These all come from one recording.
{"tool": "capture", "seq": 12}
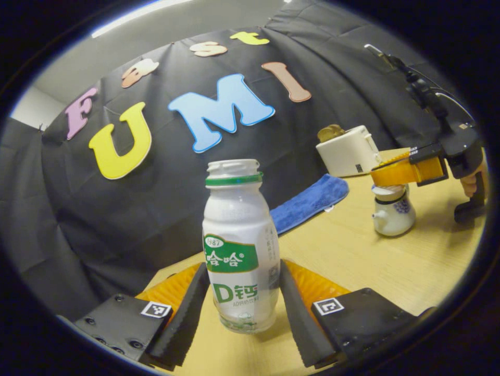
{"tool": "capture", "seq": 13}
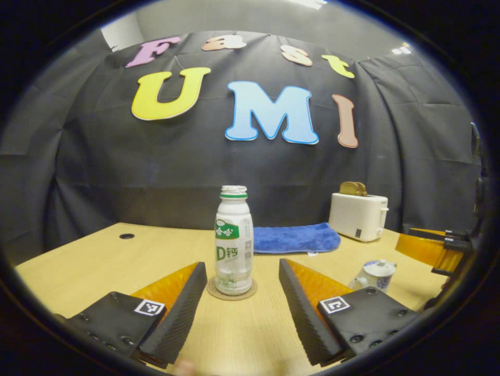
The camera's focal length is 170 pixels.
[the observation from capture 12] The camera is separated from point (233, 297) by 9.3 cm.
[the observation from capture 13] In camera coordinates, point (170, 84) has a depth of 55.7 cm.
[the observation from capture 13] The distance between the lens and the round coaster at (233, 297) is 22.9 cm.
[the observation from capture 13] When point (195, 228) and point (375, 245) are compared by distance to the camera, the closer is point (375, 245).
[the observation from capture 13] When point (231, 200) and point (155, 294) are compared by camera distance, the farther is point (231, 200).
